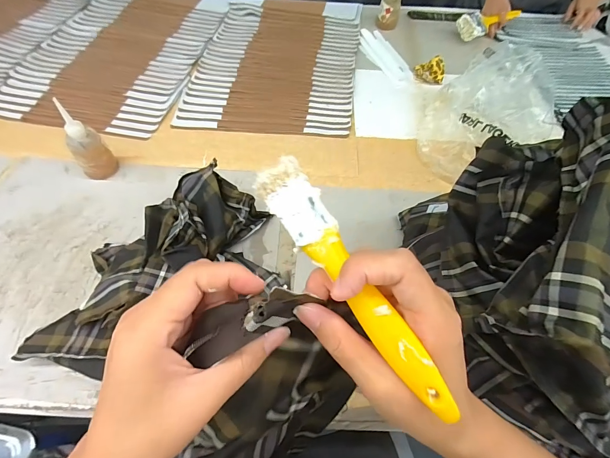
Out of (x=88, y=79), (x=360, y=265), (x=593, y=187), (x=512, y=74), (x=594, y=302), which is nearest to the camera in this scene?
(x=360, y=265)

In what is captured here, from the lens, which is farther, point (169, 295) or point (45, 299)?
point (45, 299)

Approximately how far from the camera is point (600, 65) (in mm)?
917

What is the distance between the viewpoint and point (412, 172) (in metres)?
0.701

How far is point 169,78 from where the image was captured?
2.758 feet

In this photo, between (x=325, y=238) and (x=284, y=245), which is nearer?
(x=325, y=238)

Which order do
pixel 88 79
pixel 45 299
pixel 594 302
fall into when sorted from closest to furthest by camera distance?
pixel 594 302, pixel 45 299, pixel 88 79

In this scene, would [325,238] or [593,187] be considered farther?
[593,187]

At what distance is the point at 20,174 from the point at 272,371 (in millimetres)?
744

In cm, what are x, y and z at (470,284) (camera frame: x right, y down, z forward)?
(18.5, 6.2, 36.0)

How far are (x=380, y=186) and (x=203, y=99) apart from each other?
1.601 ft

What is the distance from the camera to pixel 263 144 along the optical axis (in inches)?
29.17

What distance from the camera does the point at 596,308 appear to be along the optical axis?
236 millimetres

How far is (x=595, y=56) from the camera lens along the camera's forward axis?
3.084 feet

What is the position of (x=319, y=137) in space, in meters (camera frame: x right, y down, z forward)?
(0.034, -0.216, 0.755)

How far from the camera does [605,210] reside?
254mm

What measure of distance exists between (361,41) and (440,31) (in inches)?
10.38

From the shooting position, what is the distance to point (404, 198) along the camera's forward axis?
2.130 feet

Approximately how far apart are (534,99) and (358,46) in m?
0.520

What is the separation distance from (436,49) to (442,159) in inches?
19.21

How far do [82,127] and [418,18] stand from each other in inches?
40.58

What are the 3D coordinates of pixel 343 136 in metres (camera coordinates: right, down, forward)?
(0.091, -0.218, 0.760)

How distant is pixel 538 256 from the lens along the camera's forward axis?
304mm
